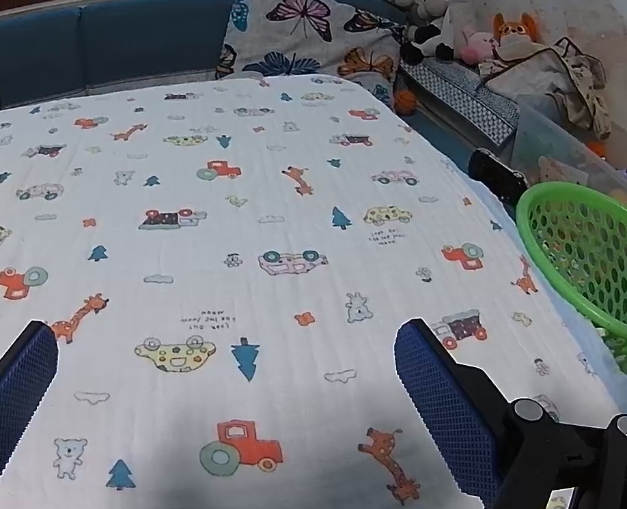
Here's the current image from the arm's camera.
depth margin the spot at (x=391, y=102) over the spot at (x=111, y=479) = 1081 mm
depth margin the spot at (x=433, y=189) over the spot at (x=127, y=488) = 251 mm
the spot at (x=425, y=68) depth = 1308 mm
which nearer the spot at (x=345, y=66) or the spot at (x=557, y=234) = The spot at (x=557, y=234)
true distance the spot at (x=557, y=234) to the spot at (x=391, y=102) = 881 mm
